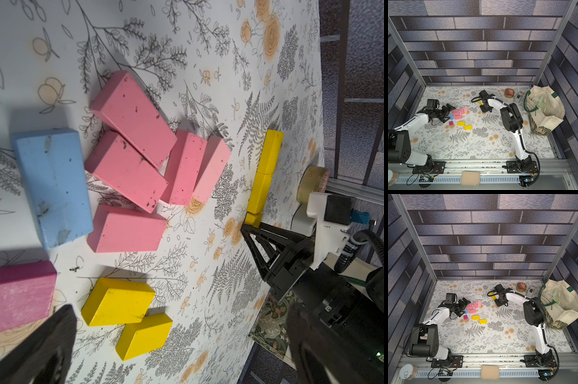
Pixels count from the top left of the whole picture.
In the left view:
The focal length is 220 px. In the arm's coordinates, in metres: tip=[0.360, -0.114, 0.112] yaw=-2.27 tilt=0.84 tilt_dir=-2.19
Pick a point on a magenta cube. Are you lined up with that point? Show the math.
Magenta cube: at (19, 296)
Where the gripper would land if lowered straight down: (82, 230)
Gap right in the image: about -0.043 m
Gap up in the image: about -0.013 m
Image right, in the arm's axes = (cos(yaw), sin(yaw)) = (cos(-2.27), sin(-2.27)) = (-0.644, -0.765)
Image up, in the arm's axes = (-sin(yaw), cos(yaw)) = (0.765, -0.644)
Move = gap right * image right + gap up * image up = -0.043 * (-0.644, -0.765) + (-0.013) * (0.765, -0.644) = (0.018, 0.041) m
Goal = tip + move = (0.360, -0.114) + (0.018, 0.041) = (0.378, -0.073) m
Length of the move = sqrt(0.018^2 + 0.041^2) = 0.045 m
Lined up (within 0.02 m)? 0.045 >= 0.02, so no
